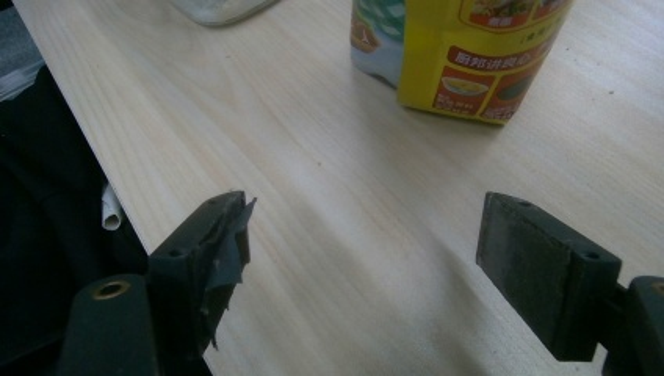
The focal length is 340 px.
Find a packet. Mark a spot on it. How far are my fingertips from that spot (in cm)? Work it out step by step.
Where the fingertips would meet: pixel (358, 207), depth ≈ 11.2 cm
Packet: pixel (458, 50), depth ≈ 10.2 cm
Forward = object depth − fingertip depth = 10.2 − 11.2 = -1.0 cm
Right of the fingertips ≈ 2.9 cm
Down from the fingertips ≈ -4.8 cm
Distance = √(forward² + right² + down²) = √((-1.0)² + 2.9² + (-4.8)²) = 5.7 cm
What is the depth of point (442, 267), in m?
0.119
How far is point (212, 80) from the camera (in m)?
0.167
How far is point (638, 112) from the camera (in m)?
0.141
